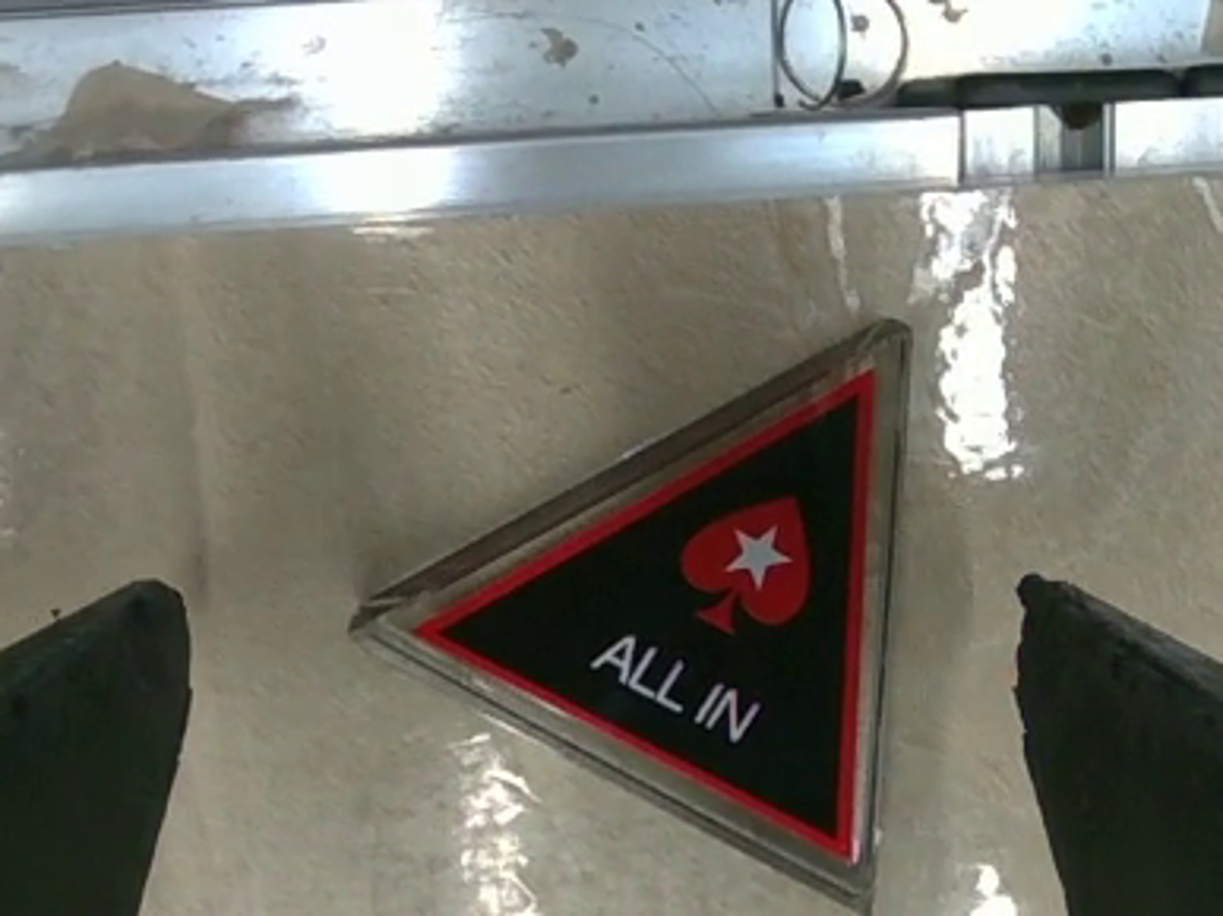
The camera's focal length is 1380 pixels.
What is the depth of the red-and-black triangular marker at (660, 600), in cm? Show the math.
True span ≈ 5.6 cm
Opposite edges: (399, 582), (884, 616)
Apparent span = √((884 − 399)² + (616 − 582)²) = 486 px
Depth = focal length × true span / apparent span = 1380 × 5.6 / 486 = 15.9 cm
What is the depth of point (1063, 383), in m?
0.160
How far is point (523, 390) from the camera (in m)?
0.155
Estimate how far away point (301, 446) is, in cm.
15.5
